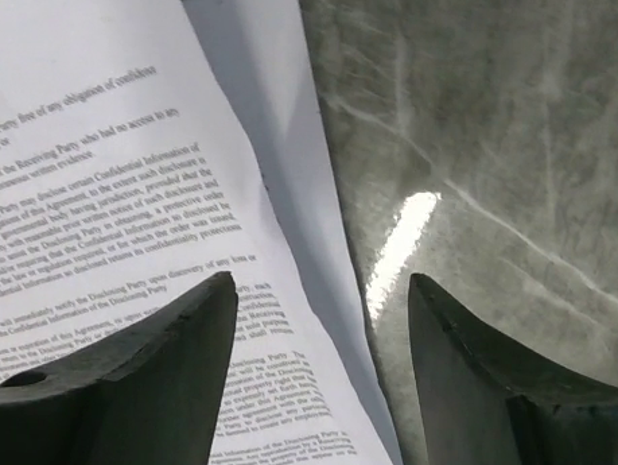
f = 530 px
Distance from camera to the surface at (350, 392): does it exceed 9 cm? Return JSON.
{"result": true}

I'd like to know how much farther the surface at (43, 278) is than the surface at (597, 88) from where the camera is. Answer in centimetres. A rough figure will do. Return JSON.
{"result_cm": 5}

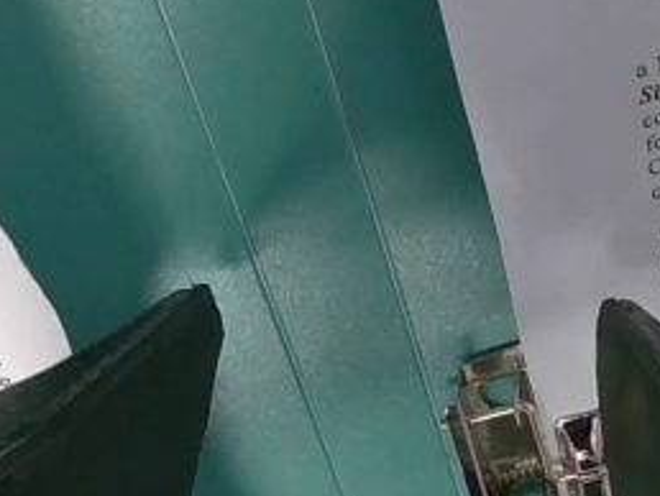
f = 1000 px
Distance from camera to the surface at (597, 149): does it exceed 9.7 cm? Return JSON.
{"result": true}

